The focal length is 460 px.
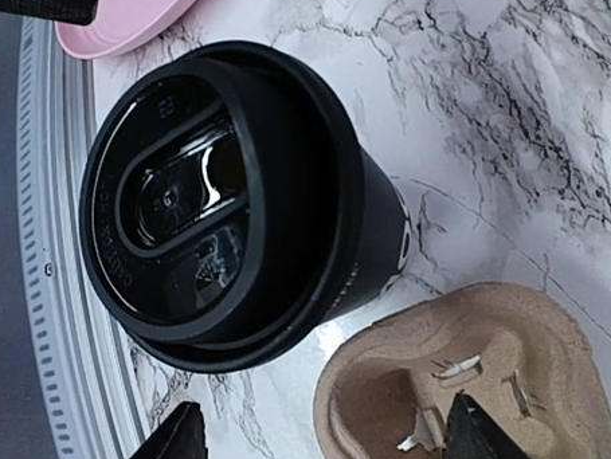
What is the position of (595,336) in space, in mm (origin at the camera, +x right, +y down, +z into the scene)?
(119, 46, 163)

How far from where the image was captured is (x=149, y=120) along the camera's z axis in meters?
0.117

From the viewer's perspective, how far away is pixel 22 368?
0.340 metres

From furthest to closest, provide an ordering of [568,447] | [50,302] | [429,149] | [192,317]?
[50,302] > [429,149] > [568,447] > [192,317]

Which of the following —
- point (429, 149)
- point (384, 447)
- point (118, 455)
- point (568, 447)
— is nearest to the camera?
point (568, 447)

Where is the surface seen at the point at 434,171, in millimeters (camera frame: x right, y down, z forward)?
(58, -26, 202)

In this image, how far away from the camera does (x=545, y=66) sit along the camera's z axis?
181 millimetres

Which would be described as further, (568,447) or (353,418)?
(353,418)

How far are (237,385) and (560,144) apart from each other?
198mm

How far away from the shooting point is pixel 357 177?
0.334 feet

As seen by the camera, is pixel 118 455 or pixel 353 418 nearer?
pixel 353 418

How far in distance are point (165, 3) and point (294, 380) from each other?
0.262 metres

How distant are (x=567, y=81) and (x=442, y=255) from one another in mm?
98

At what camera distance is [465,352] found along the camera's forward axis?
0.171 metres

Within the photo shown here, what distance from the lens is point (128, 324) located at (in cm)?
11.1

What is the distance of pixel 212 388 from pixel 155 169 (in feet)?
0.545

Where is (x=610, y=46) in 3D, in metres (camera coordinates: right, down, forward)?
(0.139, -0.081, 0.167)

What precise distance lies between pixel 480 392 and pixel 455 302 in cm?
6.0

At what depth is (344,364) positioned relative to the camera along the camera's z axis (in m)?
0.166

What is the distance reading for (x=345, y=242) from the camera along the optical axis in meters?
0.101

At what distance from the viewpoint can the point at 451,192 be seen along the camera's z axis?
19.7 cm

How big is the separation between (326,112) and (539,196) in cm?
12.3

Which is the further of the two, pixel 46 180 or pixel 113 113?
pixel 46 180
